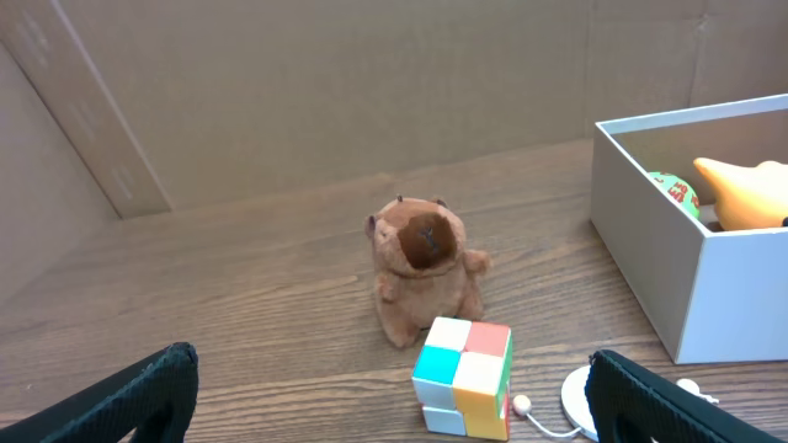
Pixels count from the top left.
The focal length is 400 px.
Centering the claw on the multicolour cube means moving it 0.040 m right and 0.103 m down.
Measured left/right from the fingertips, the yellow toy sits 0.278 m right.
The lateral shift required before the jaws line up with the brown plush animal is 0.023 m right.
The brown plush animal lies ahead of the gripper tips, along the gripper axis, by 0.166 m.
